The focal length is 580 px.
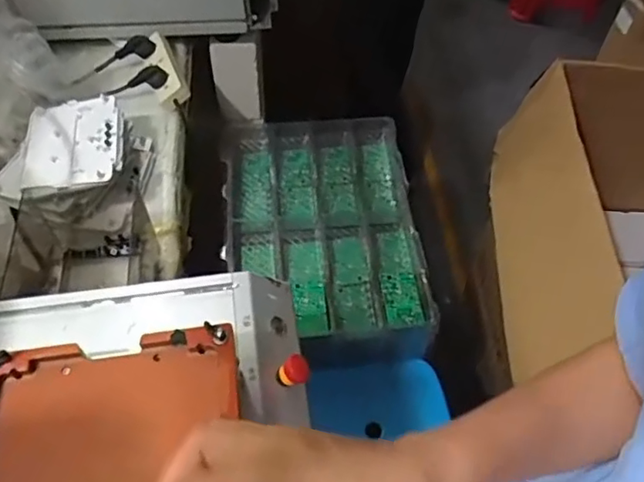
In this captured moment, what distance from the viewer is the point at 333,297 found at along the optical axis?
1.015 m

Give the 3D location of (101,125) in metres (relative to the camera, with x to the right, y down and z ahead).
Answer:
(-0.318, -0.168, 0.844)

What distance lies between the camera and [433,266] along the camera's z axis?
5.752 ft

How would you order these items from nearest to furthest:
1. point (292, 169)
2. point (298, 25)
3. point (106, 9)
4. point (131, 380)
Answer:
point (131, 380) < point (106, 9) < point (292, 169) < point (298, 25)

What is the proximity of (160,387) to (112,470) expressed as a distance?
7.4 centimetres

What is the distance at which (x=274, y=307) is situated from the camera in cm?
64.7

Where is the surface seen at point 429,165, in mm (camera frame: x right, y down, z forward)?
(344, -239, 1841)

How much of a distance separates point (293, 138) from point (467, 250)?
0.881m

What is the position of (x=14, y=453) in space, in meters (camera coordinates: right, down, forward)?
(-0.250, 0.173, 0.484)

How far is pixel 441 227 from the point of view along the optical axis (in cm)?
184.2

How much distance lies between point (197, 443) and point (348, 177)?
2.908 ft

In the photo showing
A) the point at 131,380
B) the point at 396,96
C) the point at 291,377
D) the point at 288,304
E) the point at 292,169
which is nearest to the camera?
the point at 131,380

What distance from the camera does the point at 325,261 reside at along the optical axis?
1051mm

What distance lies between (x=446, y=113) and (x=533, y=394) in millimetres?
1608

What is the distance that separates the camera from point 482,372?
136.1 cm

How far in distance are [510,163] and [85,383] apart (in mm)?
768

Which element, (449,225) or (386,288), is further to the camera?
(449,225)

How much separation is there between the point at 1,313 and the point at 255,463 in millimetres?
439

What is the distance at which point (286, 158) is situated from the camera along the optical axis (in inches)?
46.65

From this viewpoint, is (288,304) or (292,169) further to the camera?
(292,169)

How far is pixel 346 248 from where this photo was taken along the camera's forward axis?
3.512ft

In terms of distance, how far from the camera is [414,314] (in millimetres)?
966
